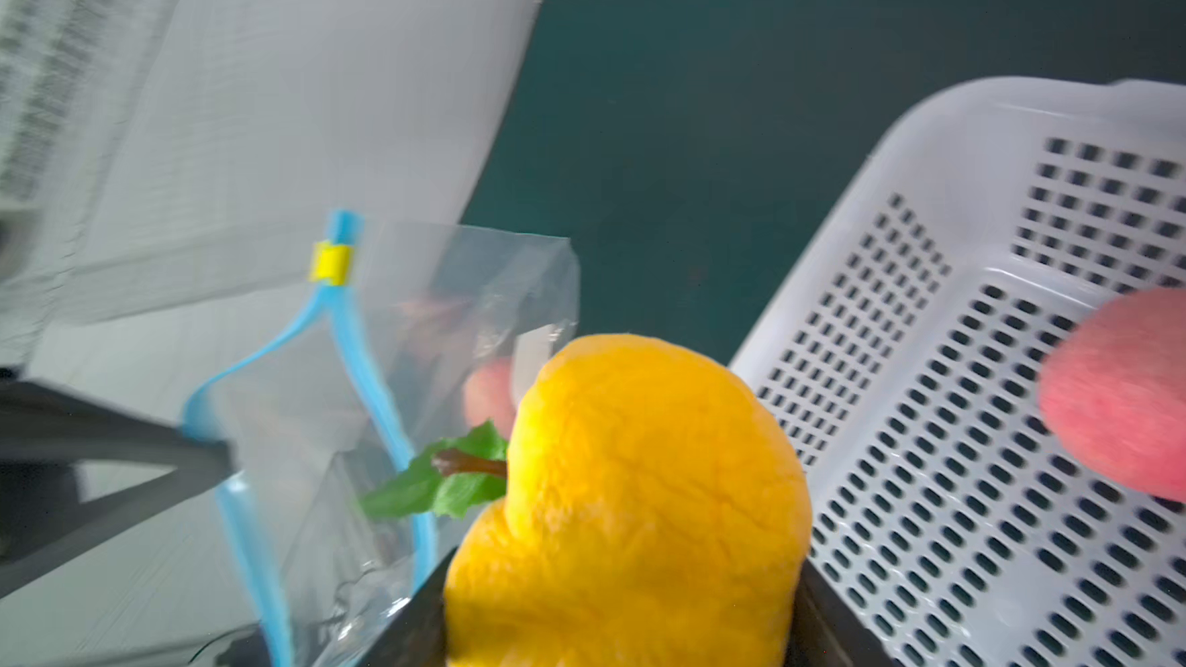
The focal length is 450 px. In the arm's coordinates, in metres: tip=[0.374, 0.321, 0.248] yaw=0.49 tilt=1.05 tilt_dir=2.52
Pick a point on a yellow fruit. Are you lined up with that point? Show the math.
Yellow fruit: pixel (621, 582)
Going straight down, the gripper lands at: (613, 575)
Offset right in the picture ≈ 0.018 m
Offset up in the picture ≈ 0.000 m
Picture right, in the arm's axes = (cos(yaw), sin(yaw)) = (cos(0.49), sin(0.49)) = (0.882, 0.471)
Picture up, in the arm's axes = (-sin(yaw), cos(yaw)) = (-0.471, 0.882)
Move = offset right × picture right + offset up × picture up = 0.018 × (0.882, 0.471) + 0.000 × (-0.471, 0.882) = (0.016, 0.008) m
Target = tip + move = (0.374, 0.321) + (0.016, 0.008) = (0.390, 0.329) m
Distance to move = √(0.016² + 0.008²) = 0.018 m
Lined up (within 0.02 m)? 0.018 < 0.02, so yes
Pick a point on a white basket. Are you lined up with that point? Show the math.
White basket: pixel (1038, 196)
Going straight down, the gripper lands at: (613, 575)
Offset right in the picture ≈ 0.118 m
Offset up in the picture ≈ 0.141 m
Picture right, in the arm's axes = (cos(yaw), sin(yaw)) = (cos(0.49), sin(0.49)) = (0.882, 0.471)
Picture up, in the arm's axes = (-sin(yaw), cos(yaw)) = (-0.471, 0.882)
Move = offset right × picture right + offset up × picture up = 0.118 × (0.882, 0.471) + 0.141 × (-0.471, 0.882) = (0.038, 0.180) m
Target = tip + move = (0.374, 0.321) + (0.038, 0.180) = (0.412, 0.501) m
Distance to move = √(0.038² + 0.180²) = 0.184 m
Lined up (within 0.02 m)? 0.184 ≥ 0.02, so no
